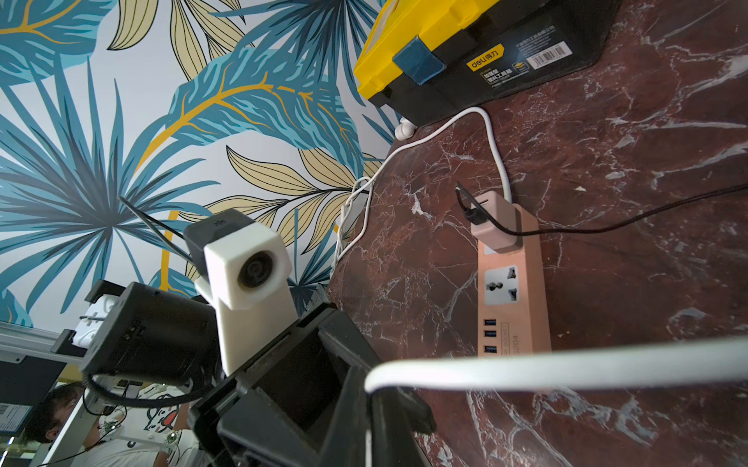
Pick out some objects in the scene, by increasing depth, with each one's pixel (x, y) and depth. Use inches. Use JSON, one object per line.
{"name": "pink power strip", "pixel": [513, 317], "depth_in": 9.0}
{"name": "yellow black toolbox", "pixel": [430, 61], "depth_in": 14.2}

